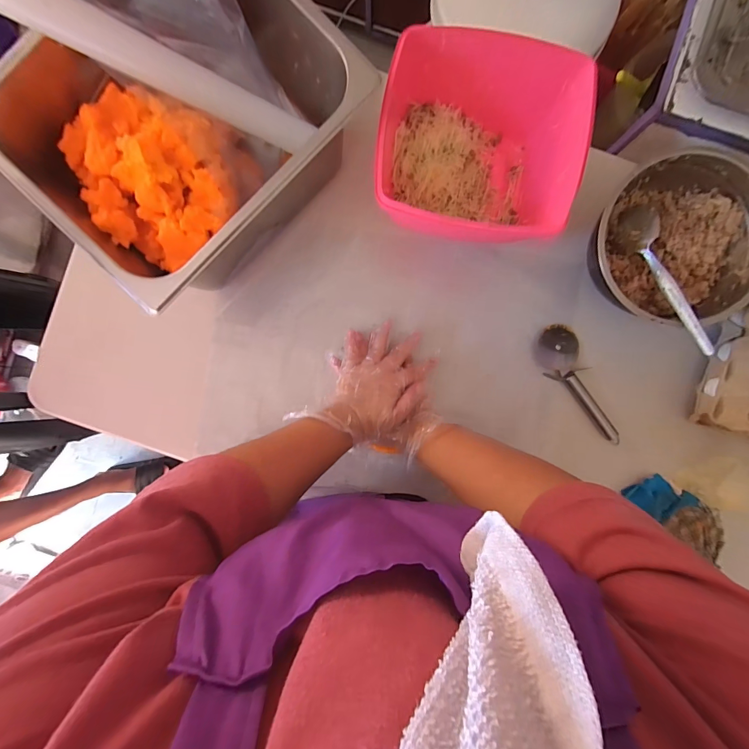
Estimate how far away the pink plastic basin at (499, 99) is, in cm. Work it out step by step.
Opposite edges: (377, 133), (592, 133)
Real size across the view ~ 25.5 cm
Apparent size = 592 - 377 = 215 px
Focal length ~ 350 px
Depth = focal length * real size / apparent size = 350 * 25.5 / 215 = 41.5 cm
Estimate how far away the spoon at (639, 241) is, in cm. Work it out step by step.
Opposite edges: (642, 204), (705, 356)
Real size across the view ~ 19.4 cm
Apparent size = sqrt((705 - 642)**2 + (356 - 204)**2) = 165 px
Depth = focal length * real size / apparent size = 350 * 19.4 / 165 = 41.2 cm
